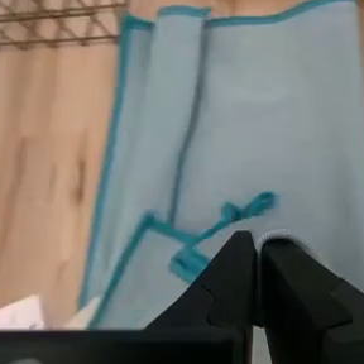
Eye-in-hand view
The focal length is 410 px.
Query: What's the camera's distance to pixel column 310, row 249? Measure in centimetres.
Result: 20.8 centimeters
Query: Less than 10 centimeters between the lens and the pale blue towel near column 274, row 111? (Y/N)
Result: N
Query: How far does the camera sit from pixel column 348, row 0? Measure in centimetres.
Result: 23.8 centimeters
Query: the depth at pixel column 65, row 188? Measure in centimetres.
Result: 26.6 centimeters
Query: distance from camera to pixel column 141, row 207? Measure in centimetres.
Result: 24.6 centimeters
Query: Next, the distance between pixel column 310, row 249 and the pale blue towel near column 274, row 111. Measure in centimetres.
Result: 8.6 centimeters
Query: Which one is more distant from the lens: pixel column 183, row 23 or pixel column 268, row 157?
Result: pixel column 183, row 23
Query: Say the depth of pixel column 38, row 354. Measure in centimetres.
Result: 3.6 centimeters
